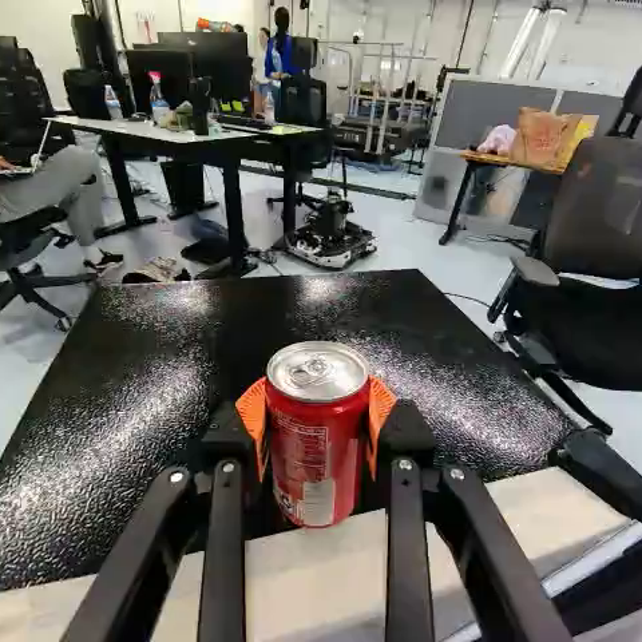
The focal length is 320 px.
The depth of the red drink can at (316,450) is 16.5 centimeters.
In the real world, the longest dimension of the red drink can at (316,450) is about 11.0 centimeters.
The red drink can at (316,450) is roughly 4.8 centimeters across.
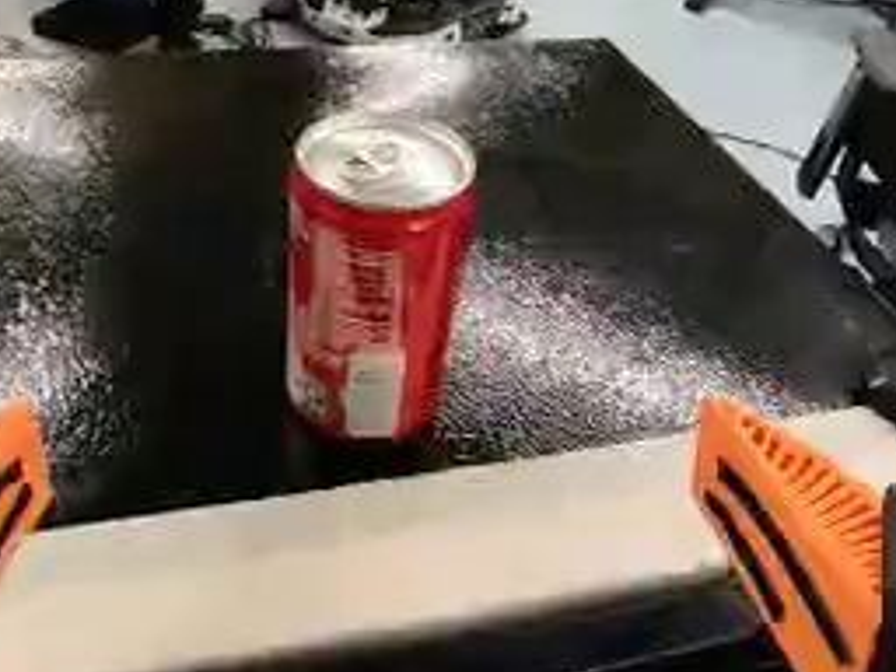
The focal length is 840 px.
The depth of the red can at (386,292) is 25.3 centimeters.
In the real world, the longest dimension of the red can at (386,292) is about 10.9 centimeters.
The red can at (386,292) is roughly 5.5 centimeters across.
